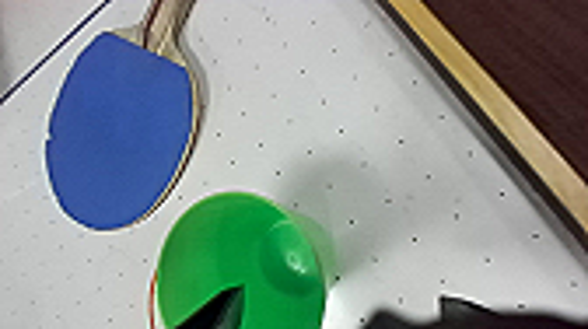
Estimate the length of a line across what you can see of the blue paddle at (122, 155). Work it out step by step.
Actual span ≈ 14.0 cm
Endpoints: (122, 29), (122, 225)
Apparent span = 225 − 29 = 196 px
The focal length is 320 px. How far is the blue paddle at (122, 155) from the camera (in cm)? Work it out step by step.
Depth = focal length × actual span / apparent span = 320 × 14.0 / 196 = 22.9 cm
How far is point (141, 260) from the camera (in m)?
0.22
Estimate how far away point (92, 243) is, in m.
0.24
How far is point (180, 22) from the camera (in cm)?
22.1
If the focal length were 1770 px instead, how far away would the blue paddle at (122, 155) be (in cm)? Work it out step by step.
Depth = focal length × actual span / apparent span = 1770 × 14.0 / 196 = 126.4 cm
